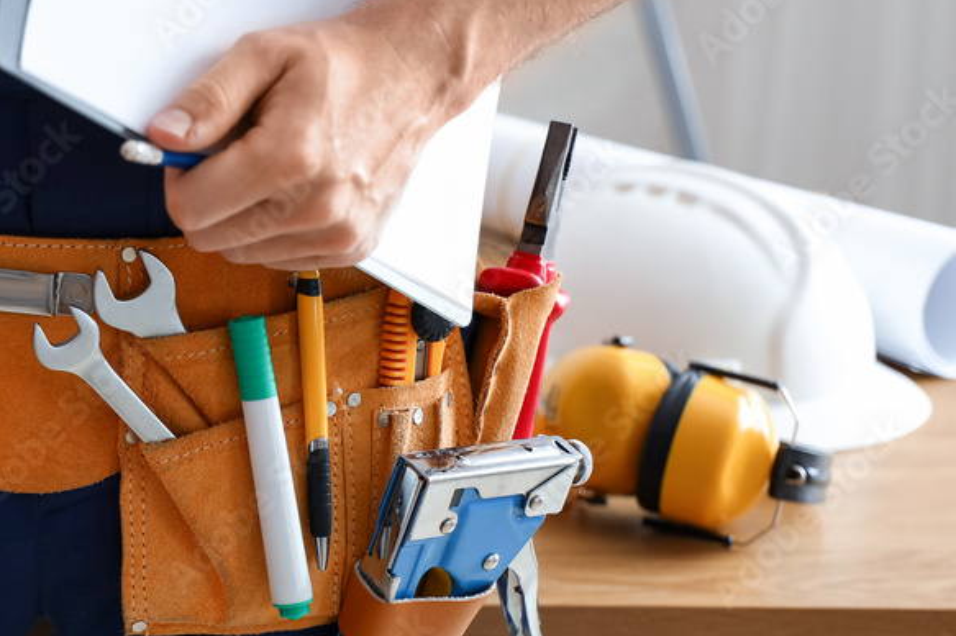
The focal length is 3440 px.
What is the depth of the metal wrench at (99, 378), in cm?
151.5
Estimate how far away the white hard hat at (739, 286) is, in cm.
210.2
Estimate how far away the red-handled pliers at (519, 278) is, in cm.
164.2
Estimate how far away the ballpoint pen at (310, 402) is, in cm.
154.6
